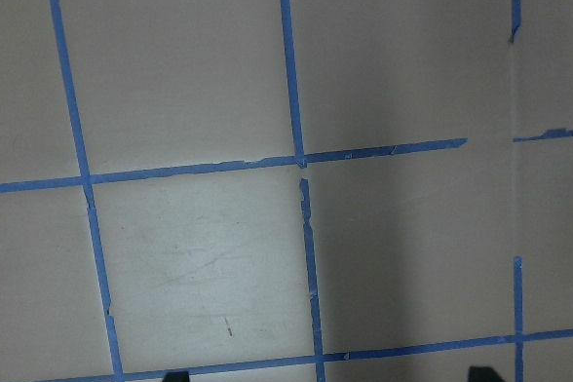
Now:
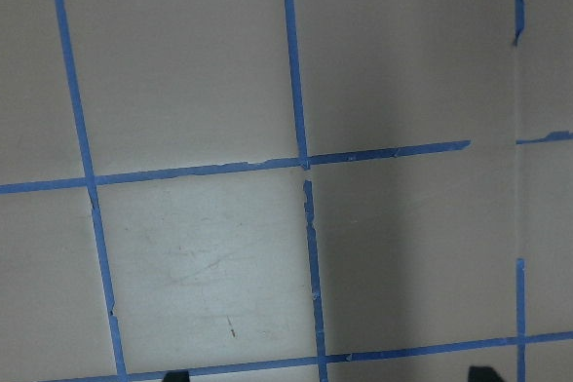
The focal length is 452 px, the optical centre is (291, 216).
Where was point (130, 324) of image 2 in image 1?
[126, 324]
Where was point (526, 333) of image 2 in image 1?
[524, 331]
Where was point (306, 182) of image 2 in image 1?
[302, 180]
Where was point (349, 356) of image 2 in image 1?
[346, 354]
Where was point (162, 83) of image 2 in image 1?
[157, 81]
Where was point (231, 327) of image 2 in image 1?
[228, 326]
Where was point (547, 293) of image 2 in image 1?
[544, 291]
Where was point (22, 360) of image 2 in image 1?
[19, 360]
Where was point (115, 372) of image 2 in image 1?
[111, 372]
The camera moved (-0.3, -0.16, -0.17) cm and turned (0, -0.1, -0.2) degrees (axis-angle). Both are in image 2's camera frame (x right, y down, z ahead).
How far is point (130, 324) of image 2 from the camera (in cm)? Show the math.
In image 1: (126, 324)
Lens distortion: small
Without the rotation = (126, 324) rotated by (0, 0.1, 0.2) degrees = (127, 323)
Shift in x = 127 - 130 = -3 px, too small to triangulate
Depth by eye ≈ 53.4 cm
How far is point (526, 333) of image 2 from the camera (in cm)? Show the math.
In image 1: (524, 331)
Lens distortion: small
Without the rotation = (524, 331) rotated by (0, 0.1, 0.2) degrees = (525, 332)
Shift in x = 525 - 526 = -1 px, too small to triangulate
Depth by eye ≈ 54.3 cm
